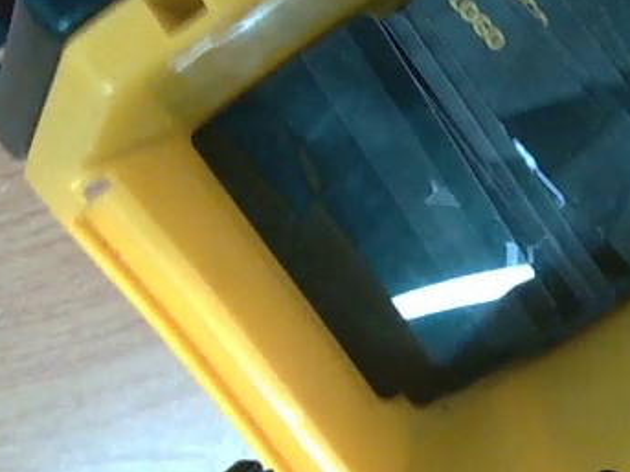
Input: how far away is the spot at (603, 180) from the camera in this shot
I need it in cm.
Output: around 16.2 centimetres
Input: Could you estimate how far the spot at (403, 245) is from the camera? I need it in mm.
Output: around 174 millimetres
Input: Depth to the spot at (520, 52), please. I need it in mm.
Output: around 158 millimetres
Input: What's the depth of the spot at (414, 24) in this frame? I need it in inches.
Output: around 6.3 inches
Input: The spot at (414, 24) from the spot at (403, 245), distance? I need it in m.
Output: around 0.051 metres
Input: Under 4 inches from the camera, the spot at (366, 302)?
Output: no
